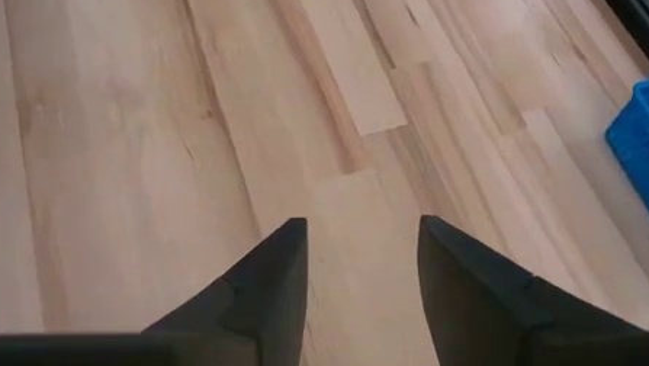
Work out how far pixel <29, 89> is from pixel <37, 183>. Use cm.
7.6 cm
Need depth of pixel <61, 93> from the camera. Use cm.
33.7 cm
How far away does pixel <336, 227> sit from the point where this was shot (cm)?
32.7 cm
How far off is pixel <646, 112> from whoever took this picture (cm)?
33.1 cm
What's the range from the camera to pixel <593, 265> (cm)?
34.3 cm
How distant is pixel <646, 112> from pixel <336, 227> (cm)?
23.6 cm
